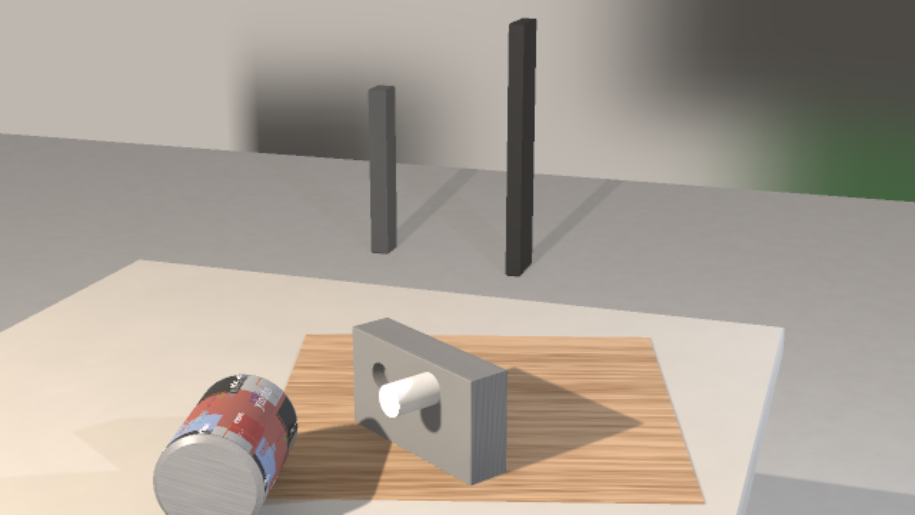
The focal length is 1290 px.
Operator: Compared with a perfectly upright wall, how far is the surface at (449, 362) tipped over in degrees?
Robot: 89°
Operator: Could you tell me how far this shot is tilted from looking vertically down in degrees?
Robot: 73°
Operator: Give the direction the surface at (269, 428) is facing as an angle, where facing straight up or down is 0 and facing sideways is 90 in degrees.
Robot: 55°
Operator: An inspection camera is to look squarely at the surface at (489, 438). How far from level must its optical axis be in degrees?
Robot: 0°
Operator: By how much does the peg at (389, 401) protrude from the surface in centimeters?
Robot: 3.7 cm
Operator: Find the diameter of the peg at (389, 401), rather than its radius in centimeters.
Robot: 2.4 cm
